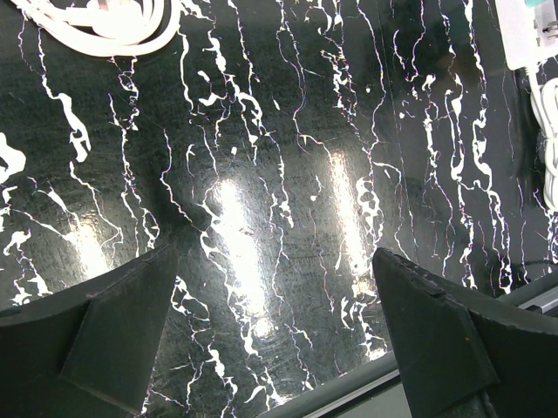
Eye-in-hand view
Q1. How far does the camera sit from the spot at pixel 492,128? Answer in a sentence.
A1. The camera is 413mm from the spot at pixel 492,128.

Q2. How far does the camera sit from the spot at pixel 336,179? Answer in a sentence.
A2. The camera is 344mm from the spot at pixel 336,179.

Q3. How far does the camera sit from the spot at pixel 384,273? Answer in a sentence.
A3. The camera is 136mm from the spot at pixel 384,273.

